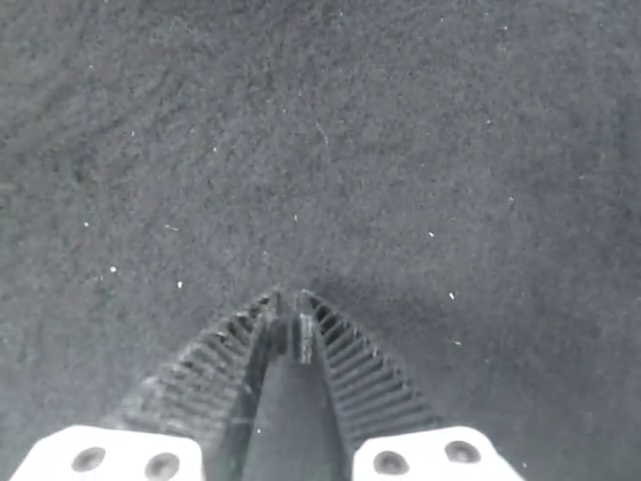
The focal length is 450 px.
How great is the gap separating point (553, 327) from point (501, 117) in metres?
0.070

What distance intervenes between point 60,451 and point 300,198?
0.090 m

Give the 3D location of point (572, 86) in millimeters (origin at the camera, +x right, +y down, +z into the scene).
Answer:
(85, -49, 151)

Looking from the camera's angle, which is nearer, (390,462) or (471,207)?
(390,462)

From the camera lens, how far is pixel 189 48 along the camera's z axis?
0.150m

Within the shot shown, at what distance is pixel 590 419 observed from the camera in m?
0.142

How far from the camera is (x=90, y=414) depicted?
0.134 m

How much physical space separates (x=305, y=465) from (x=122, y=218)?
95 mm

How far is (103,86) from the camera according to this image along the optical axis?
149 millimetres

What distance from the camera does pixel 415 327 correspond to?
13.8 cm

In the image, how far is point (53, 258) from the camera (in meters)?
0.145

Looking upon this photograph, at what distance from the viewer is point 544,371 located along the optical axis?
0.472 feet

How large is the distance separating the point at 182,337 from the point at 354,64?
0.103m

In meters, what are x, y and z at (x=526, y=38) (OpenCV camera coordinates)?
(0.070, -0.065, 0.152)

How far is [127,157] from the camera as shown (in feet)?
0.483

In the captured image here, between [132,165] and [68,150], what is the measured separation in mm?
21

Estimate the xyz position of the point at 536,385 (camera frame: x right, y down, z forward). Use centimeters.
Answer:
(6.9, 4.7, 14.3)

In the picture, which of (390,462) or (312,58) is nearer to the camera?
(390,462)

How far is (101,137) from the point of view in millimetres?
148

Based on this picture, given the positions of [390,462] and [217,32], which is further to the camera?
[217,32]

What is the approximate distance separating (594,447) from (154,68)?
0.184 m
